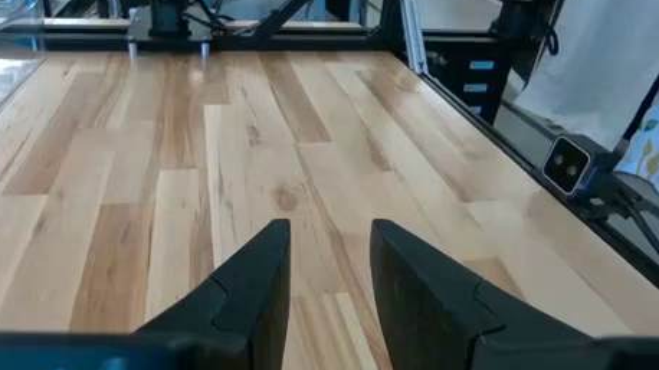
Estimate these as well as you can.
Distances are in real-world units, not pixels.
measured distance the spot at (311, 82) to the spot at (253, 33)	16 centimetres
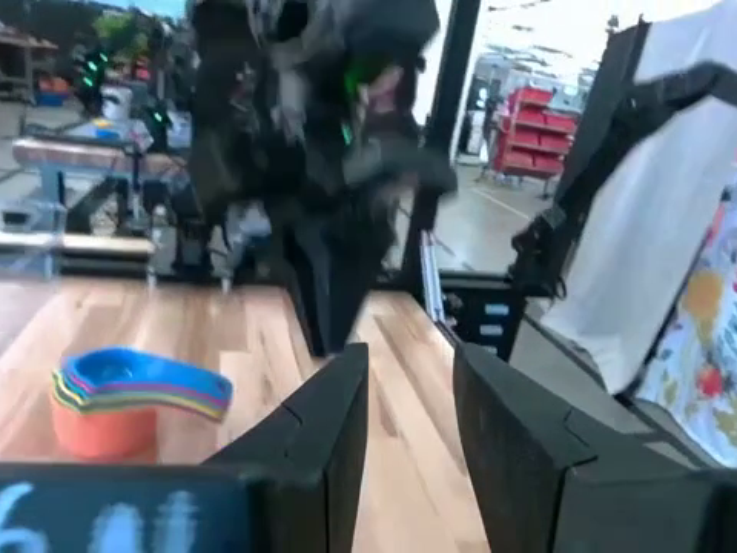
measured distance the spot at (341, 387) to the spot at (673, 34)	291 centimetres
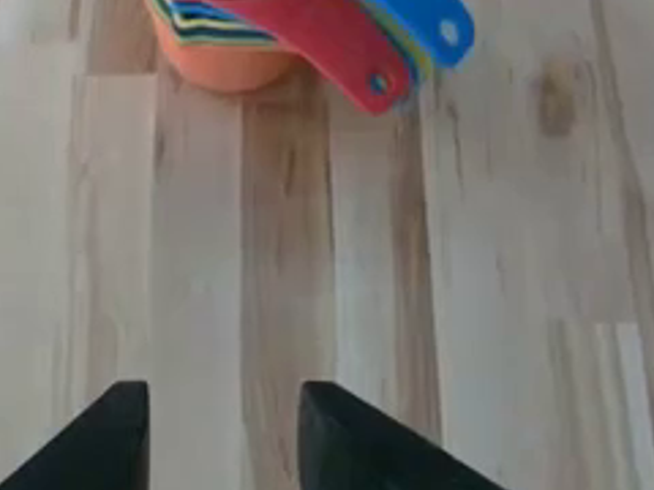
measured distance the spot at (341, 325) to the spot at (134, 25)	20 centimetres
